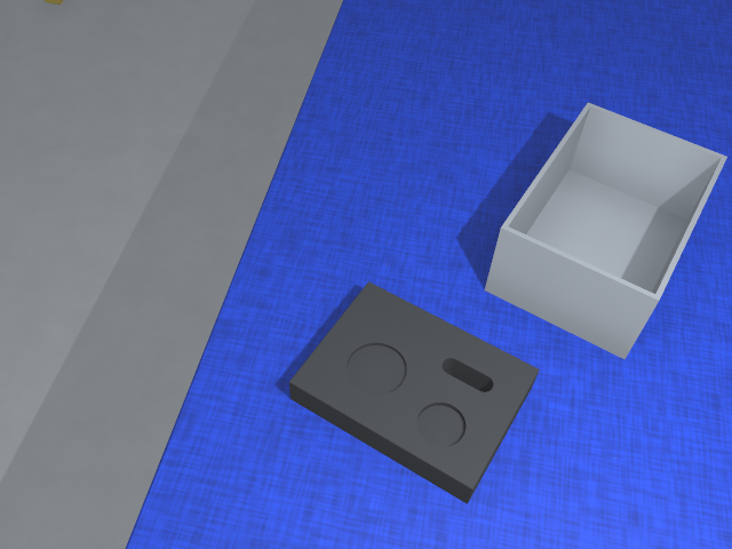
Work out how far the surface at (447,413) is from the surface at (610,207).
0.27 m
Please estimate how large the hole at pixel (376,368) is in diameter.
0.04 m
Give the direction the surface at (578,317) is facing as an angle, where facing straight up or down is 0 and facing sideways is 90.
90°
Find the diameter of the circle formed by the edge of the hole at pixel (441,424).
0.03 m
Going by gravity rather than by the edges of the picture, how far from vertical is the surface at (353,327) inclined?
90°
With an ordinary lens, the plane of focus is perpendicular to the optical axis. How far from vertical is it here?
52°
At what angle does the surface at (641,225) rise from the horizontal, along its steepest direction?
0°
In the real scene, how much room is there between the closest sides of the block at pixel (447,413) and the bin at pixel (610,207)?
0.06 m
